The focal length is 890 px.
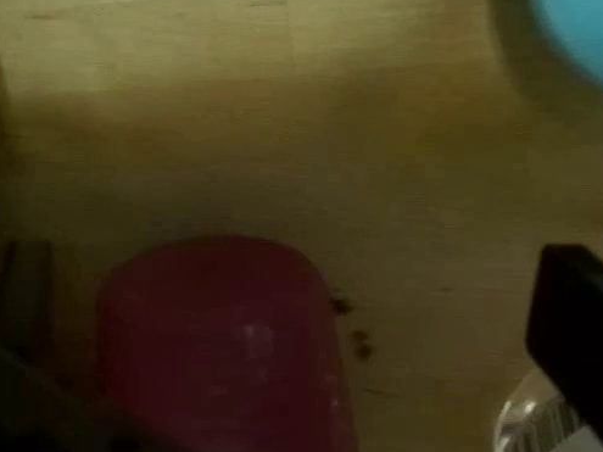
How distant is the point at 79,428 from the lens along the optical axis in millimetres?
92

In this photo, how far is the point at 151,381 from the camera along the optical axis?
20.8 cm

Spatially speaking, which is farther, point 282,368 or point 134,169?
point 134,169

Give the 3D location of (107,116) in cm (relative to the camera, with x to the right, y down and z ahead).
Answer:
(-5.2, -3.0, 23.7)

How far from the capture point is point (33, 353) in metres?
0.126

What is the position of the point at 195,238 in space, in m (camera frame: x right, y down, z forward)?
(-0.030, 0.003, 0.251)

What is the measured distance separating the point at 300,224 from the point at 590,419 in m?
0.111

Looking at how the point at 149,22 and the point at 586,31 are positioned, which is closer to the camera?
the point at 586,31

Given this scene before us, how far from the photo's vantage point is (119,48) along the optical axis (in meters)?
0.228

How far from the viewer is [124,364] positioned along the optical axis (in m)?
0.213

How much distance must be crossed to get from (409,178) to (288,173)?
0.102 feet

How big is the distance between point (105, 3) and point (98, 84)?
0.90 inches

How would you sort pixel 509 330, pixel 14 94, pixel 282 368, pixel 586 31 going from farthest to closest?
pixel 509 330 → pixel 14 94 → pixel 282 368 → pixel 586 31

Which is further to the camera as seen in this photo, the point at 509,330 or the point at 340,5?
the point at 509,330

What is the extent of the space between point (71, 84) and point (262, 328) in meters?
0.084

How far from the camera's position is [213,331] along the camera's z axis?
20.7 cm

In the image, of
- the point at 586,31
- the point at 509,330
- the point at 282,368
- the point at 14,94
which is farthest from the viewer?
the point at 509,330

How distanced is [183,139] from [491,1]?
0.083 m

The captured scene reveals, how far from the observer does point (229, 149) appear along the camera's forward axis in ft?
0.788

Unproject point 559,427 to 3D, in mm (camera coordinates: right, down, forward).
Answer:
(59, 47, 231)

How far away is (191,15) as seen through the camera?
0.223m

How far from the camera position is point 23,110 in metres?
0.238

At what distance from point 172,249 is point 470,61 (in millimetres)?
90
